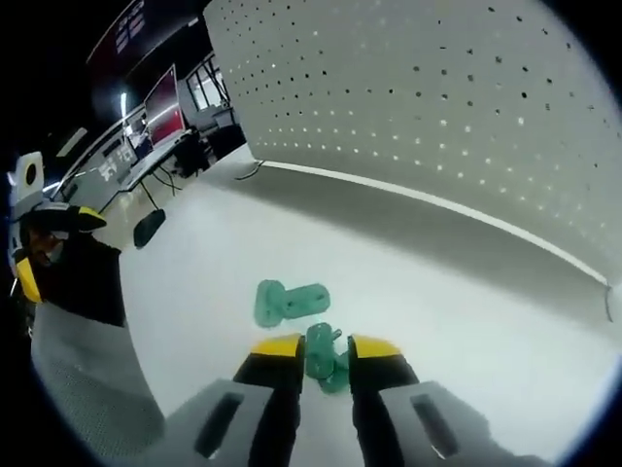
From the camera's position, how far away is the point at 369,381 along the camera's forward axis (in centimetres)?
6.3

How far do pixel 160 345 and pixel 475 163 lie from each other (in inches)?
15.24

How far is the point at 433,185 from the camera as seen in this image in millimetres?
202

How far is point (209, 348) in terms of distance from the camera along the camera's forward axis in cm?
15.1

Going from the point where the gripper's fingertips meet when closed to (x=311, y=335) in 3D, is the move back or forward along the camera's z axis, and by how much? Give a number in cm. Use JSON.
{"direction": "forward", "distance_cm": 1.9}

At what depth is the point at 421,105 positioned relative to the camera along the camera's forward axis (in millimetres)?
147

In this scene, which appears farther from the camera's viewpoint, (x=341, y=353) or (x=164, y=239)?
(x=164, y=239)

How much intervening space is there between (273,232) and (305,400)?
0.598 ft

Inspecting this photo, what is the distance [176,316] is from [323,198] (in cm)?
23.5

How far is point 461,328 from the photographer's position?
12.4 cm

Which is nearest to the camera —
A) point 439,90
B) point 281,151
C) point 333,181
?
point 439,90

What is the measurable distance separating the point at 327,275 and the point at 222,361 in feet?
0.415

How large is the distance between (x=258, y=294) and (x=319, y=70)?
247mm

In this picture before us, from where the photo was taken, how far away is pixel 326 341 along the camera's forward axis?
13.5 cm

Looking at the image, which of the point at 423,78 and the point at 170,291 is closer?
the point at 423,78

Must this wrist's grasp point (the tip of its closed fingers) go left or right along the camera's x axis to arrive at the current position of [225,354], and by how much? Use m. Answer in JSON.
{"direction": "left", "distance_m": 0.097}

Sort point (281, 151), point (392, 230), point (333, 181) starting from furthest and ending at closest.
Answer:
point (281, 151), point (333, 181), point (392, 230)

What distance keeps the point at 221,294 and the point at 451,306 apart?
219 millimetres

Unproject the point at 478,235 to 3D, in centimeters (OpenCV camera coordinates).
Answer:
(16.7, -0.4, 17.5)

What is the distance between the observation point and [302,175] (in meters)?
0.316

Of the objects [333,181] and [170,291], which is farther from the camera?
[333,181]

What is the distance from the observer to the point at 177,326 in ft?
0.562

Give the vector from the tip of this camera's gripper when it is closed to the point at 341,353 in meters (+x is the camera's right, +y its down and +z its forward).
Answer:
(0.002, 0.028, 0.006)

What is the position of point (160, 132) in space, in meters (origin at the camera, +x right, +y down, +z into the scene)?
(-0.591, -0.387, 0.496)

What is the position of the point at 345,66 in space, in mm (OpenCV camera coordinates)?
(23, -178, 156)

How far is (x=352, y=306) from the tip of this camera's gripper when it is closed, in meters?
0.035

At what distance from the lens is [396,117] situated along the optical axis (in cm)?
17.3
